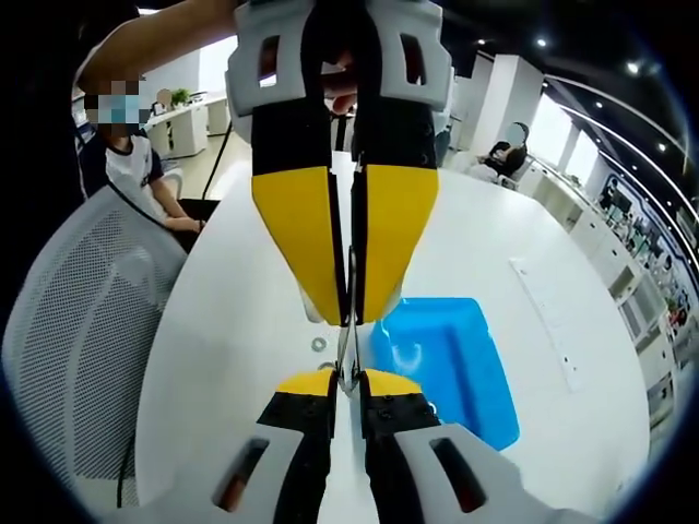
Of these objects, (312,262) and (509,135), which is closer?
(312,262)

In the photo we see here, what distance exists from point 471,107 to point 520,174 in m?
2.471

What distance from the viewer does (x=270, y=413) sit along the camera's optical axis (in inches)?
2.55

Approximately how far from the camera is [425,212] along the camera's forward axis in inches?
2.37

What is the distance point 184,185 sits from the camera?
5.869 ft

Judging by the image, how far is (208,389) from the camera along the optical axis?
6.60 inches

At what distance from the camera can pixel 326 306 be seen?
6.7 centimetres

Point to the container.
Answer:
(448, 355)

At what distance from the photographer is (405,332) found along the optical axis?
248 mm

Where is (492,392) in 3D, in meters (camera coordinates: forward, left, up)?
(0.174, -0.139, -0.125)

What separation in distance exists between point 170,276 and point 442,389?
0.369m

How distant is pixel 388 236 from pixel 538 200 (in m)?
3.201

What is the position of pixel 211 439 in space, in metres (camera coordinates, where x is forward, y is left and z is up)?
(0.134, 0.126, -0.155)

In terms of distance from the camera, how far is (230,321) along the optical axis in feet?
0.739

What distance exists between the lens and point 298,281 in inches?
2.50

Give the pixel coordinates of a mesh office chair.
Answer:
(86, 328)

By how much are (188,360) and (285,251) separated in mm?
219

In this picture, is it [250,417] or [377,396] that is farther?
[250,417]

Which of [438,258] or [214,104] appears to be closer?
[438,258]
